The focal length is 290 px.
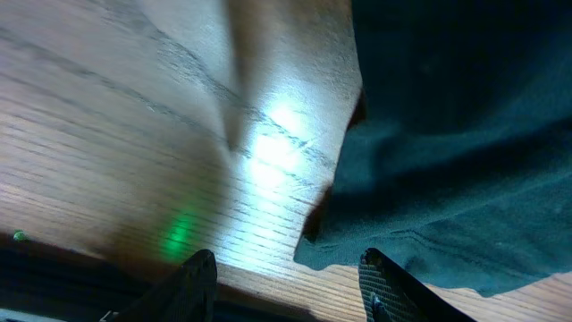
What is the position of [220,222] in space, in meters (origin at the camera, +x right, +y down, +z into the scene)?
(-0.032, 0.028, 0.134)

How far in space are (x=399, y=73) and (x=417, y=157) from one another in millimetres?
33

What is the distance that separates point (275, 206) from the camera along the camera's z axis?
126 millimetres

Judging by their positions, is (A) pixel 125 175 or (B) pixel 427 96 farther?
(A) pixel 125 175

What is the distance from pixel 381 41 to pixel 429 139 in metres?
0.04

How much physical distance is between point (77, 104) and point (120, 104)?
0.049 ft

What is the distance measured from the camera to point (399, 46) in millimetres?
82

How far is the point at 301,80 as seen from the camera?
9.0 centimetres

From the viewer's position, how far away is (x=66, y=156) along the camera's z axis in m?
0.11

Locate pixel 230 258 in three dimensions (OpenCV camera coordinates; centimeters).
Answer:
(-3.1, 5.1, 15.2)

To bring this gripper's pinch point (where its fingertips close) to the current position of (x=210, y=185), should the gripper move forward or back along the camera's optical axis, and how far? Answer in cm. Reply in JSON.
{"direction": "forward", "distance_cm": 2.4}

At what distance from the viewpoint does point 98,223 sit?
0.14 meters

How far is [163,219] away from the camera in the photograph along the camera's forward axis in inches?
5.31

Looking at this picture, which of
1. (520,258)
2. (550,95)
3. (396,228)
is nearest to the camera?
(550,95)

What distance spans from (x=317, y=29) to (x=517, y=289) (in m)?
0.18

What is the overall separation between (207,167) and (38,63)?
62 mm

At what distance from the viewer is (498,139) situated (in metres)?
0.10

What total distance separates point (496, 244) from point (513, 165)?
0.05 metres

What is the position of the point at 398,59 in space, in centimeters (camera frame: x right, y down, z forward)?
(3.2, -3.0, 8.4)

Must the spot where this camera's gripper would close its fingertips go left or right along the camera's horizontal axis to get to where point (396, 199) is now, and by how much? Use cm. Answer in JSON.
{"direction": "right", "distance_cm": 4.3}

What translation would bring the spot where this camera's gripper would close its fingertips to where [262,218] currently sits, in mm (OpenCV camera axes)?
(-11, -8, 36)

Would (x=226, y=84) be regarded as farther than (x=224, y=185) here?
No

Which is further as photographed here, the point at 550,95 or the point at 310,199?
the point at 310,199

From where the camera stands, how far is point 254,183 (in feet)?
0.39

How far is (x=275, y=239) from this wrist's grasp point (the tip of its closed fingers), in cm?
4.6

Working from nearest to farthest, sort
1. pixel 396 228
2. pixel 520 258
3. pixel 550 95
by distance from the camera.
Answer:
pixel 550 95
pixel 396 228
pixel 520 258

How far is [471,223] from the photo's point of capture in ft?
0.41
